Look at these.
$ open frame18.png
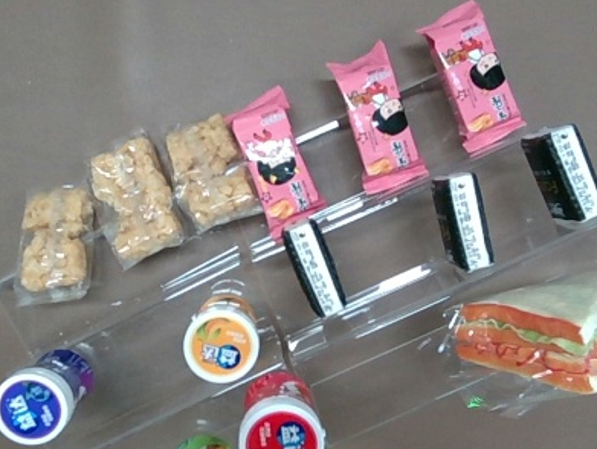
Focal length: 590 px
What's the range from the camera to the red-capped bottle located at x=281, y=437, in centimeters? Roughly 36.0 cm
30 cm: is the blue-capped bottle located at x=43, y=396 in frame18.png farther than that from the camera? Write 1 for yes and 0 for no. 1
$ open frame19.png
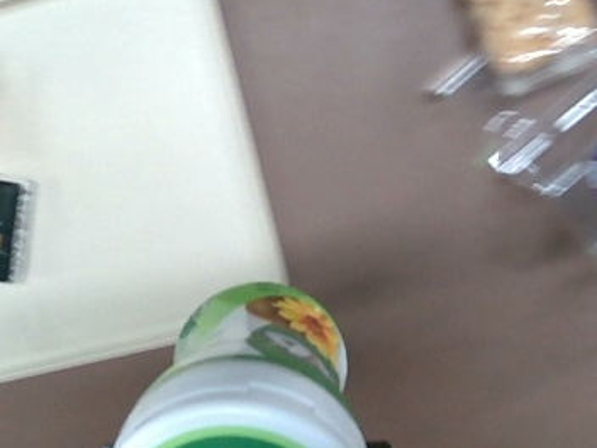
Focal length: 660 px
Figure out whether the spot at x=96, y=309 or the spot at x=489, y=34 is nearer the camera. The spot at x=489, y=34
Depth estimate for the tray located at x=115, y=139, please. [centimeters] Roughly 46.9 cm
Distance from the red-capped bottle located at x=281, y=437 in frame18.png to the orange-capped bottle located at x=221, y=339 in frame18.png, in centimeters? Roughly 8.9 cm
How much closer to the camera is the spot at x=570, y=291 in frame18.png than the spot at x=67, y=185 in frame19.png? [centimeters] 7.5 cm
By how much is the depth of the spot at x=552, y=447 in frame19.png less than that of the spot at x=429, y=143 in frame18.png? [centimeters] 9.3 cm
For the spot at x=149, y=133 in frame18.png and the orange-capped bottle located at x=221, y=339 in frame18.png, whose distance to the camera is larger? The spot at x=149, y=133 in frame18.png
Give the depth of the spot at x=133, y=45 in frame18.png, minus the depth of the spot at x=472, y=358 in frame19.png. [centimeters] 8.7 cm
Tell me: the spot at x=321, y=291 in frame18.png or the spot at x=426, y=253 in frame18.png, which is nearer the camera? The spot at x=321, y=291 in frame18.png
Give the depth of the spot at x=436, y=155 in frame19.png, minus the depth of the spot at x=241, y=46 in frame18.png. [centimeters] -11.7 cm
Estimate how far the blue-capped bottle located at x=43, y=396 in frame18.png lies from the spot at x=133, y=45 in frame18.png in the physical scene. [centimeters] Roughly 34.0 cm
